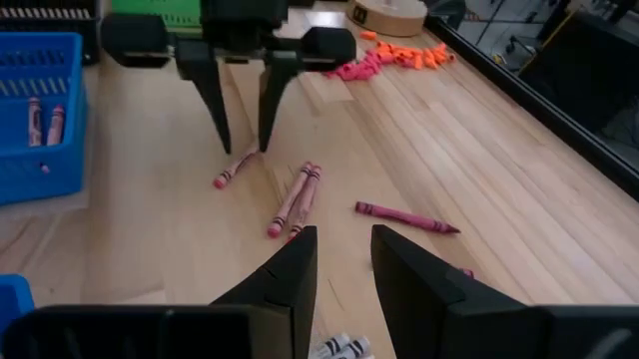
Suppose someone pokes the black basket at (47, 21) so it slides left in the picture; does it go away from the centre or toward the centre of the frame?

away from the centre

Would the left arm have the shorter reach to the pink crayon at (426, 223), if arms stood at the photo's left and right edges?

no

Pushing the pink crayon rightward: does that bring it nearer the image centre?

no

